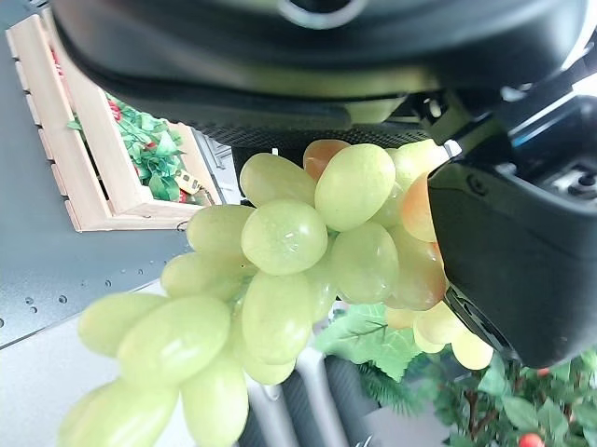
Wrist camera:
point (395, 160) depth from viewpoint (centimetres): 10.5
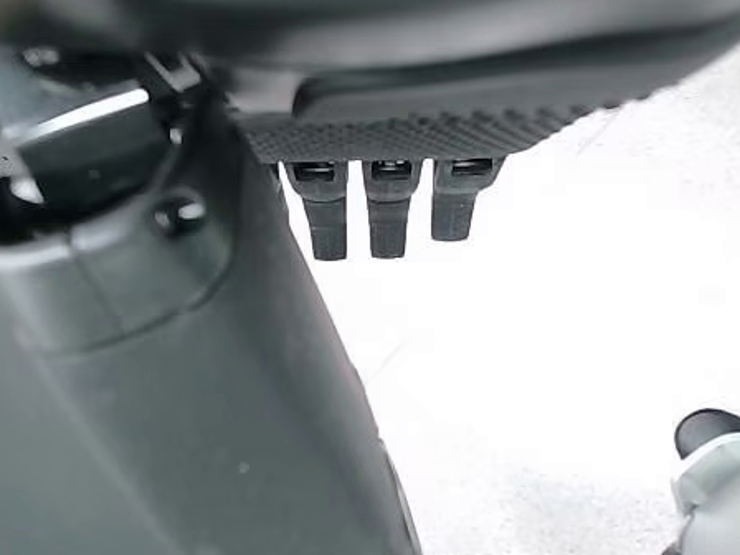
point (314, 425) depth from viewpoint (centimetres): 6.3
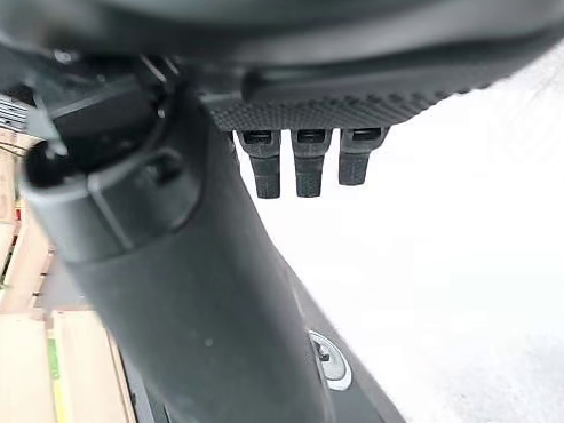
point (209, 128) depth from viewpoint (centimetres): 6.1
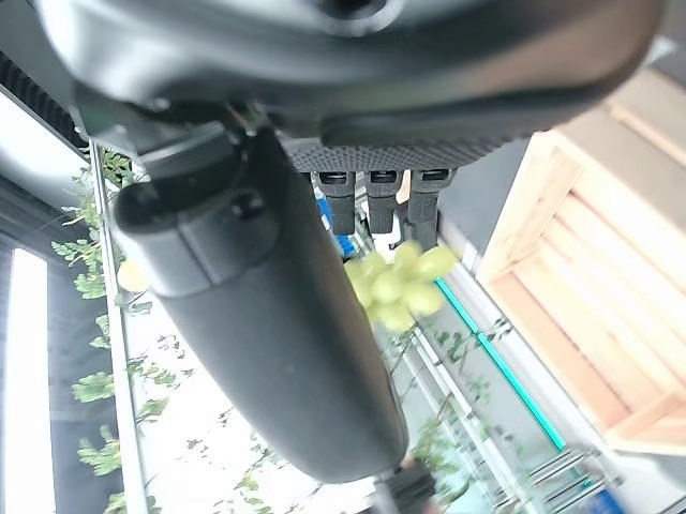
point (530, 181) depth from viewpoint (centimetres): 42.1
